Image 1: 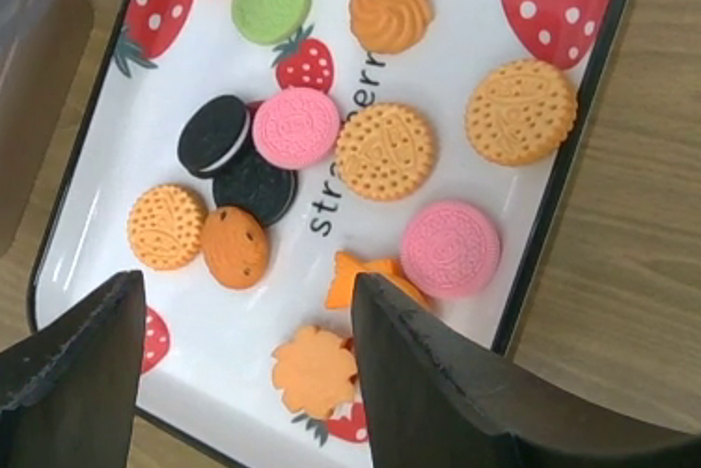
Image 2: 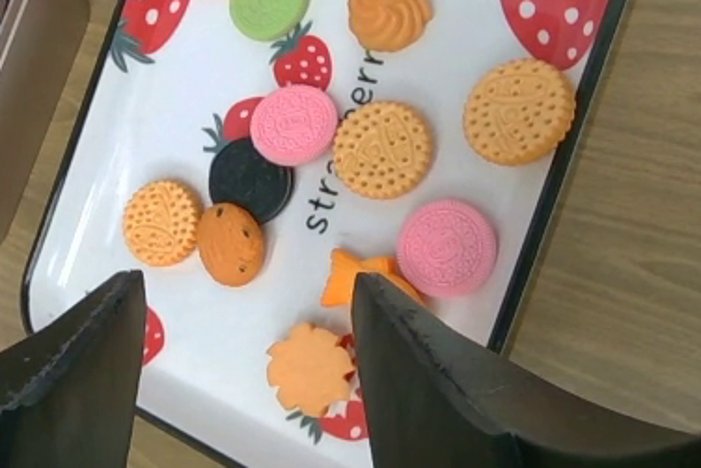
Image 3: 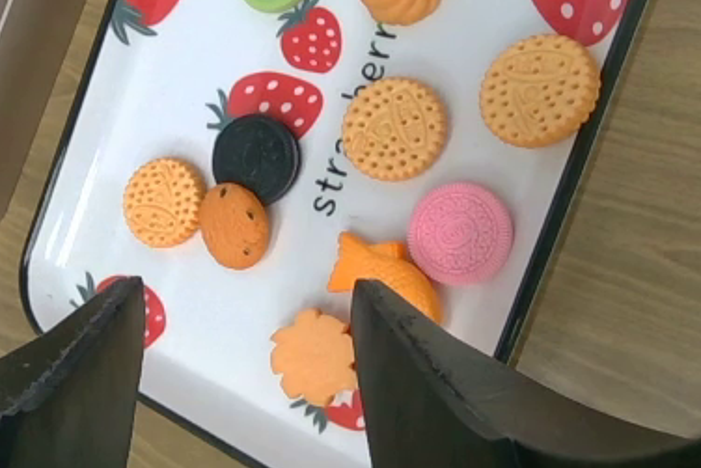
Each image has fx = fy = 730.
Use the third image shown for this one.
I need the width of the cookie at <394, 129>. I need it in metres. 0.047 metres
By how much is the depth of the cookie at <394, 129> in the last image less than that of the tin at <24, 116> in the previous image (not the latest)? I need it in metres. 0.119 metres
